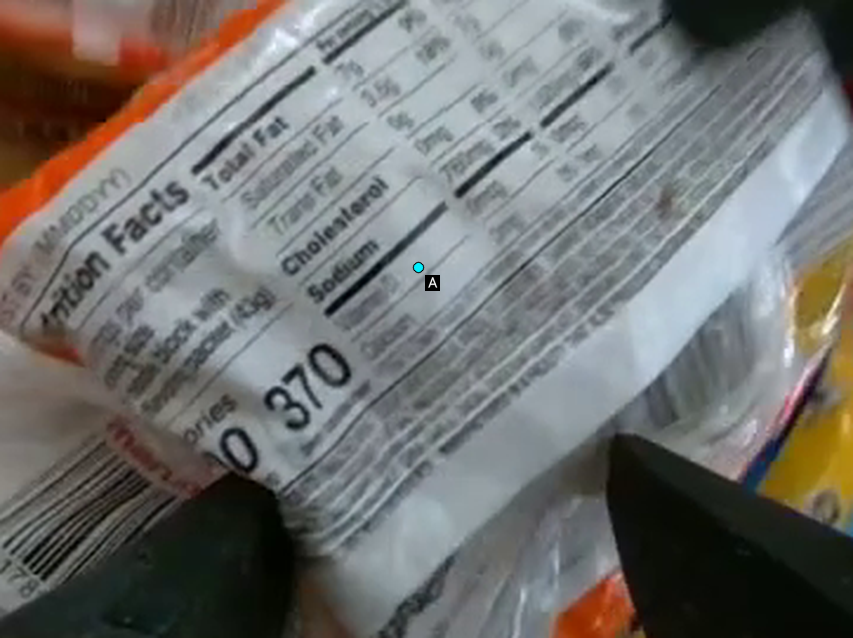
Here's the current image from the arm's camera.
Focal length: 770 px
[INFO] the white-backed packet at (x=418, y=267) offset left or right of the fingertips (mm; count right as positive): -4
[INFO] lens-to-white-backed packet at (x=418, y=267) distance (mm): 95
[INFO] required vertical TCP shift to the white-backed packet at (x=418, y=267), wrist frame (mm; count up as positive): +33
